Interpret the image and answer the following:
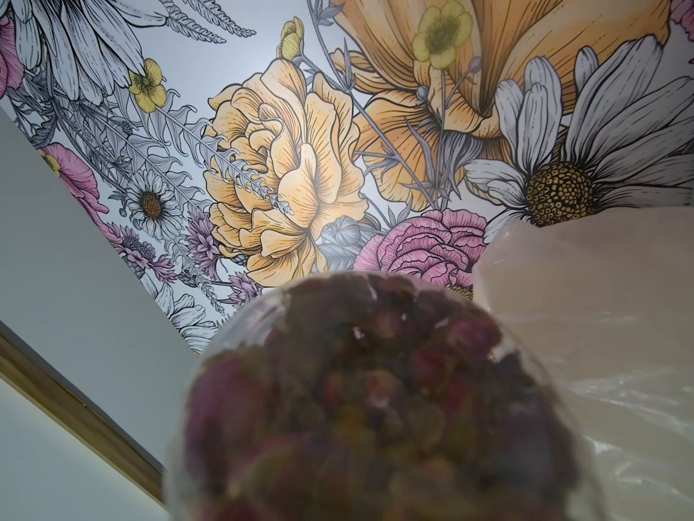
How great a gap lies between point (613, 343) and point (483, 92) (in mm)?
341

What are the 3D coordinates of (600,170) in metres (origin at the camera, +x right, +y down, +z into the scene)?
(0.332, -0.109, 0.383)

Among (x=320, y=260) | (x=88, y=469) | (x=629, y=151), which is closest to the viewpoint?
(x=629, y=151)

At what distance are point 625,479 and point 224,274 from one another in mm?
601

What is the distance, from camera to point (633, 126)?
0.356 meters

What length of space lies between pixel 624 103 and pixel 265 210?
1.648 feet

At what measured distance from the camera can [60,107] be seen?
485 mm

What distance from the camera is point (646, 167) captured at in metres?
0.371

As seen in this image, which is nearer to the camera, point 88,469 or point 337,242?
point 337,242

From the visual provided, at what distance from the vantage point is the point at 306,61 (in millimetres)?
394

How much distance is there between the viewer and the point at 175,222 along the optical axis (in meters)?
0.553

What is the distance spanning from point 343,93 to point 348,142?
58 millimetres

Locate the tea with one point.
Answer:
[368,396]

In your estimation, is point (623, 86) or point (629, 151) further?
point (629, 151)

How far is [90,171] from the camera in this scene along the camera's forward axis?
0.535 metres

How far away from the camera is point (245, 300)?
614 millimetres

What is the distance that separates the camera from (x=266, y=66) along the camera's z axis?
405 mm

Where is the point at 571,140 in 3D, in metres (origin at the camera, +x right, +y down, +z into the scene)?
(0.287, -0.142, 0.375)
